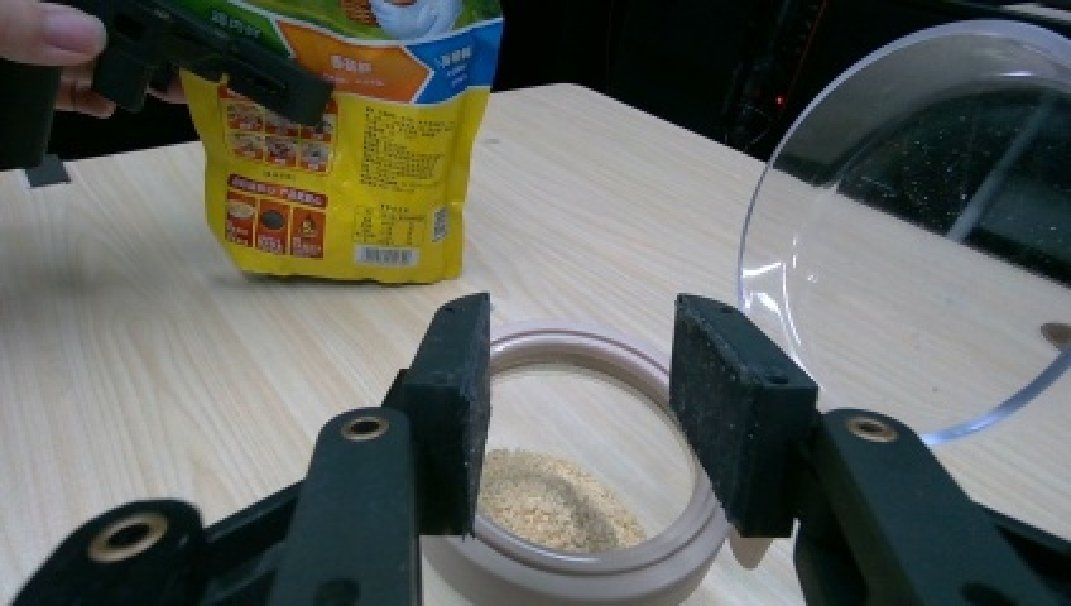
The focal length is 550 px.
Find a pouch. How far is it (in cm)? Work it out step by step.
Pixel: (352, 152)
Opposite edges: (203, 141), (473, 141)
Size in pixels = 473 - 203 = 270 px
True size ~ 12.9 cm
Distance from the camera = focal length * true size / size in pixels = 550 * 12.9 / 270 = 26.3 cm
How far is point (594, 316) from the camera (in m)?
0.315
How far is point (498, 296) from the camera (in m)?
0.320
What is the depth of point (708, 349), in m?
0.087
